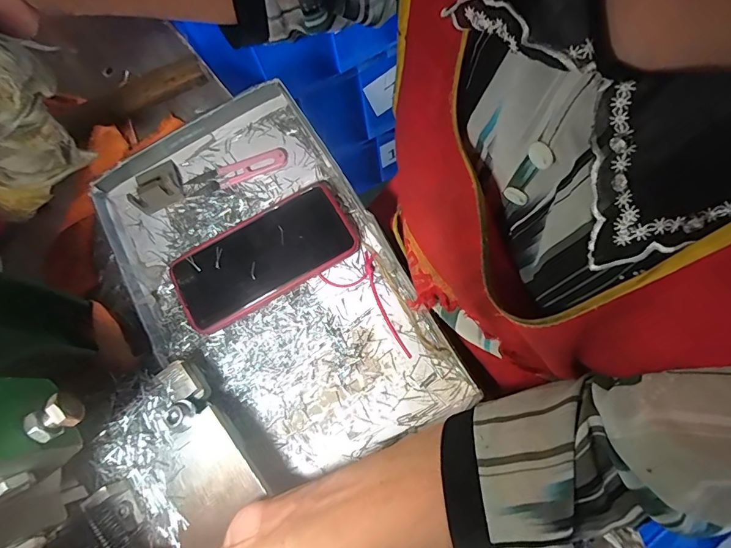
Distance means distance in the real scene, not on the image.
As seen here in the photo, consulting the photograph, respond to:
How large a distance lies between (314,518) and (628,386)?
181 millimetres

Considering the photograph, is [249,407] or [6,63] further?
[249,407]

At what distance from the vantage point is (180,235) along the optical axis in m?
0.404

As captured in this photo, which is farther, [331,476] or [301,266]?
[301,266]

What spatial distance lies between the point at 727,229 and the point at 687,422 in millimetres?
97

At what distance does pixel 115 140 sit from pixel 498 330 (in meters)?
0.406

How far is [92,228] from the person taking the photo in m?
0.420

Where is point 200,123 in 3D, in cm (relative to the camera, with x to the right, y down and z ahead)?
(-16.0, -14.6, 41.0)

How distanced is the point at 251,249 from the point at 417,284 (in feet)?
0.505

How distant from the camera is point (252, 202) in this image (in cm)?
40.6

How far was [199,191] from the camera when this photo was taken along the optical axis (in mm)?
415

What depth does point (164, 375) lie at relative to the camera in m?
0.297

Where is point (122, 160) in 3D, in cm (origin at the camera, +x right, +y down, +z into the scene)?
(-23.4, -10.9, 40.5)

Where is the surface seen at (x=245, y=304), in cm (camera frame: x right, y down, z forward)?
(-10.4, 2.7, 36.3)

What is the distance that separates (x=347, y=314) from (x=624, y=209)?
253 mm

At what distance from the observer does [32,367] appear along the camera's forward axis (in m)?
0.270

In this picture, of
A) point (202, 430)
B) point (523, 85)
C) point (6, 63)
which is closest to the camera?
point (523, 85)

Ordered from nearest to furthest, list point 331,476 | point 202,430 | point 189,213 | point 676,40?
point 676,40 < point 331,476 < point 202,430 < point 189,213

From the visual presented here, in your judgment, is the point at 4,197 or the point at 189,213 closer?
the point at 4,197

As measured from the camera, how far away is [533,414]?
0.247 metres

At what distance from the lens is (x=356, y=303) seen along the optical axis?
0.370m

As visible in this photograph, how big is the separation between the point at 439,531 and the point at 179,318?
269 mm

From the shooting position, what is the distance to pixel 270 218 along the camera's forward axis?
38.0cm
